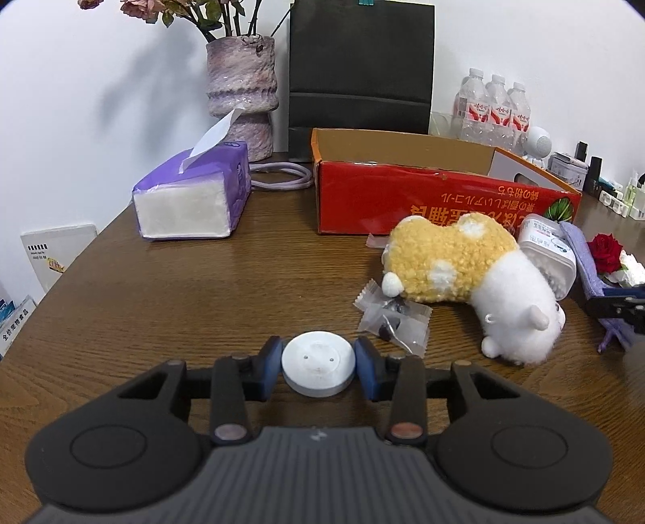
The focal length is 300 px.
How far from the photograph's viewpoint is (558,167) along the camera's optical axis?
0.588 metres

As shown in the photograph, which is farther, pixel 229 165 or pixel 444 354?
pixel 229 165

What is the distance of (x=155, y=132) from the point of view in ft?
1.861

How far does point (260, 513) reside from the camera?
37mm

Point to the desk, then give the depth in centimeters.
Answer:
[202, 302], 21.0 centimeters

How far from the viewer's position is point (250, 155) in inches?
20.25

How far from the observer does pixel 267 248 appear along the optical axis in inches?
10.63

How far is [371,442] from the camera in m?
0.056

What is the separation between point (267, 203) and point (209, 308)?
18.4cm

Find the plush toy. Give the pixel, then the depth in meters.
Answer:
(464, 273), 0.178 meters

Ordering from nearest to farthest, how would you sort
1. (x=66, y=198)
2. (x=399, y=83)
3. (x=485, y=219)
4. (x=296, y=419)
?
1. (x=296, y=419)
2. (x=485, y=219)
3. (x=399, y=83)
4. (x=66, y=198)

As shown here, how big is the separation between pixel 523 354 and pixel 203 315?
8.14 inches

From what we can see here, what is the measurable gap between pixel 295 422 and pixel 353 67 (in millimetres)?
524

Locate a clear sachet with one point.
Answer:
[393,323]

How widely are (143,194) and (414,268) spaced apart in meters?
0.247

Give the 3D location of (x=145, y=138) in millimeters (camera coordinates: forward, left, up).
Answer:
(572, 411, 311)

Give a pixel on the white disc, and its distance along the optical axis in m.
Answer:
[319, 363], 0.141 m

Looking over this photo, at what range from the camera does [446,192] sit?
260mm

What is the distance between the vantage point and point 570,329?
0.586ft

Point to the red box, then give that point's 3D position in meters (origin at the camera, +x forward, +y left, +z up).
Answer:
(423, 201), at (0.266, -0.098, 0.065)

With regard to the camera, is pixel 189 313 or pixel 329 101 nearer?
pixel 189 313

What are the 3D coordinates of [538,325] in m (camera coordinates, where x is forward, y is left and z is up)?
(0.129, -0.117, -0.029)
